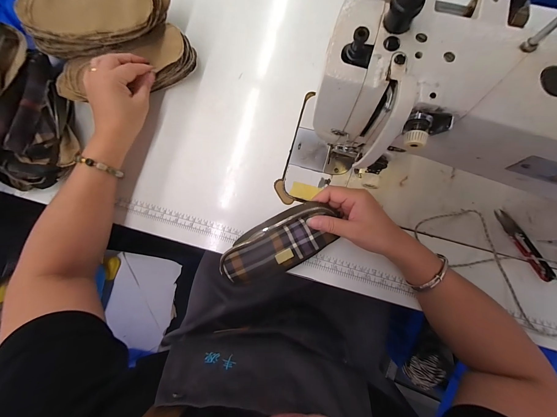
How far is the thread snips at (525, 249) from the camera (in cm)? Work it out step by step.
Opposite edges: (497, 210), (551, 280)
Actual span ≈ 12.6 cm
Span in the image = √((551 - 497)² + (280 - 210)²) = 88 px
Focal length ≈ 240 px
Depth = focal length × actual span / span in the image = 240 × 12.6 / 88 = 34.4 cm
